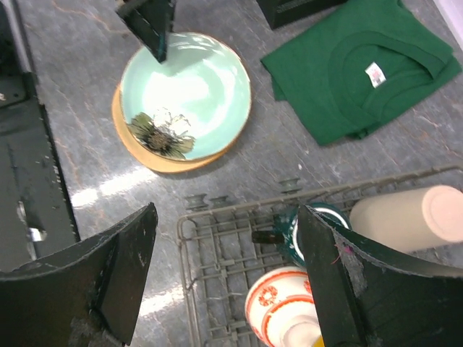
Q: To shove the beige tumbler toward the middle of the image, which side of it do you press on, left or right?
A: Right
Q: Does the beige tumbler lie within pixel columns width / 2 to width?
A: Yes
